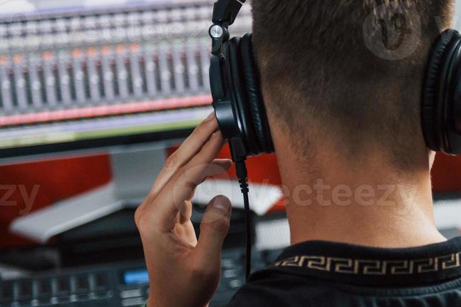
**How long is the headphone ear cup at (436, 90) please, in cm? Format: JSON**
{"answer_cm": 9}

